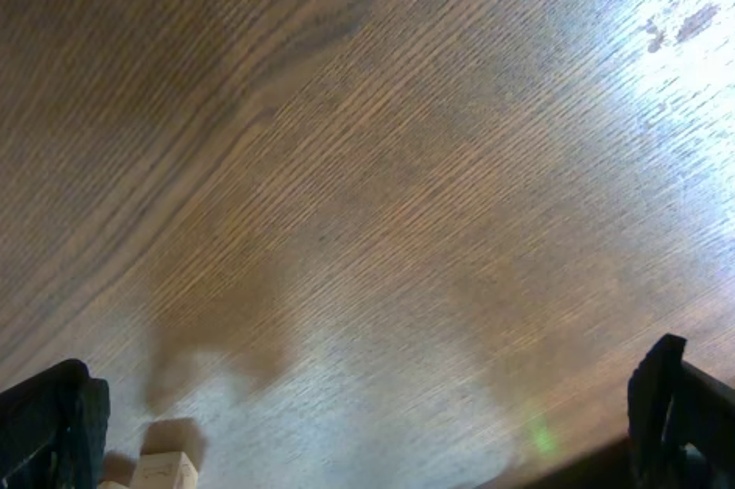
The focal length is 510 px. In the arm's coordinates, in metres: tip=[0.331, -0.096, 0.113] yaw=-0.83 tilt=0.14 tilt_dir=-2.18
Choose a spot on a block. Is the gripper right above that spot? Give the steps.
Block: at (154, 464)
Spot straight below the gripper: (335, 128)
Offset right in the image ≈ -0.114 m
Offset up in the image ≈ -0.224 m
Image right, in the arm's axes = (cos(yaw), sin(yaw)) = (cos(-0.83), sin(-0.83)) = (0.675, -0.738)
Image up, in the arm's axes = (-sin(yaw), cos(yaw)) = (0.738, 0.675)
Move = offset right × image right + offset up × image up = -0.114 × (0.675, -0.738) + (-0.224) × (0.738, 0.675) = (-0.242, -0.067) m
Target = tip + move = (0.331, -0.096) + (-0.242, -0.067) = (0.089, -0.163) m
Distance to move = √((-0.242)² + (-0.067)²) = 0.251 m
Lined up (within 0.02 m)? 0.251 ≥ 0.02, so no
